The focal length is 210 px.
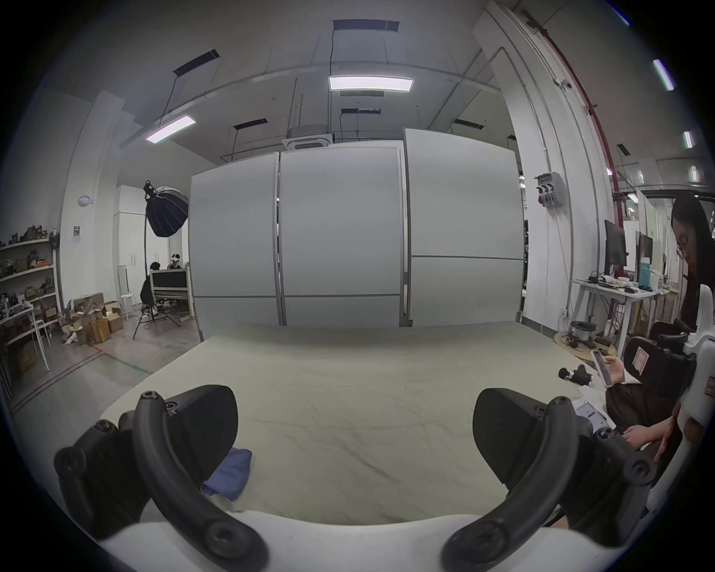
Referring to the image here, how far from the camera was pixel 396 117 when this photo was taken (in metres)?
5.460

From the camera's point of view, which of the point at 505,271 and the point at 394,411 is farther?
the point at 505,271

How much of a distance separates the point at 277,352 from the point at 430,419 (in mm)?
726

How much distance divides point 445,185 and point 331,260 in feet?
3.656

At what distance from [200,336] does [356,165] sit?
216.7cm

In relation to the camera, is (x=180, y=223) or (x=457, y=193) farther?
(x=180, y=223)

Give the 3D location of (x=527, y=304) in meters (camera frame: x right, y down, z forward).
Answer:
(2.239, 0.225, 2.199)

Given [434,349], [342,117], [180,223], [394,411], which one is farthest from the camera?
[342,117]

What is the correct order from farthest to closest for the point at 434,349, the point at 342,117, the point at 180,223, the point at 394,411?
the point at 342,117, the point at 180,223, the point at 434,349, the point at 394,411

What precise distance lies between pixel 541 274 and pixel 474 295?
4.150ft

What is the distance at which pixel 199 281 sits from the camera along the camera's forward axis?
64.36 inches

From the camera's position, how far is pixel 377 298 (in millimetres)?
1663

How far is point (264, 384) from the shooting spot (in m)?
0.683

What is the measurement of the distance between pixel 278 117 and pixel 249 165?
5.752 meters

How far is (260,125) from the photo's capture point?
5.164 m

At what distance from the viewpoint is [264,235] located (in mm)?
1574

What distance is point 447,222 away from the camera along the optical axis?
155.6 centimetres

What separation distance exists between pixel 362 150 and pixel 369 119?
240.30 inches

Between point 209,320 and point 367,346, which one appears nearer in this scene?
point 367,346

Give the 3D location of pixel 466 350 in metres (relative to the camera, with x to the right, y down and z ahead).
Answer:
(0.527, 0.309, 0.913)

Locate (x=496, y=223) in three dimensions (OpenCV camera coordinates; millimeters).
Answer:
(1217, -561, 1553)

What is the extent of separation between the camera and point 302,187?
152.5cm

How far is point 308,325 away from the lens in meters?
1.698
